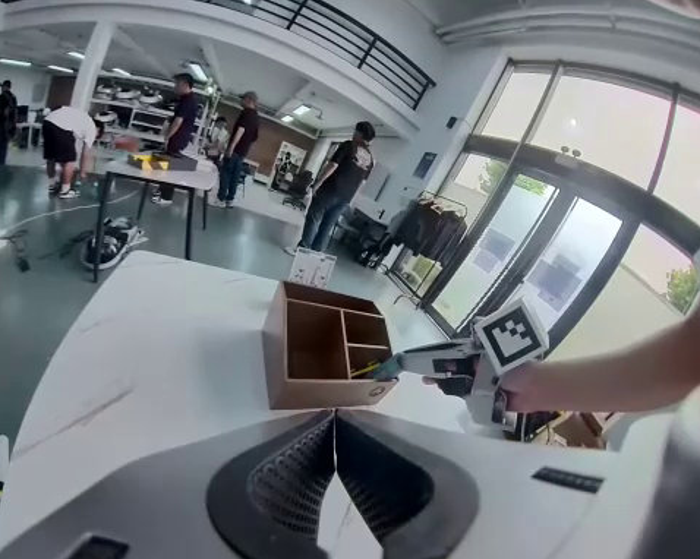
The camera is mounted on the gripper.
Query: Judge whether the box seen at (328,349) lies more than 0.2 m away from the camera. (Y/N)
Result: Y
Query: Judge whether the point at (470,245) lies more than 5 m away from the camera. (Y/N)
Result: N
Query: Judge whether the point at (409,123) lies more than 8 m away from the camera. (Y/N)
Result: N
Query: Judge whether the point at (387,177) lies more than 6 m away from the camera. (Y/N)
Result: N
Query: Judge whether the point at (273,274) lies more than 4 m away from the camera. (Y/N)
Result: N
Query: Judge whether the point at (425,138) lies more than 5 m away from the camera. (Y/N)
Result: N
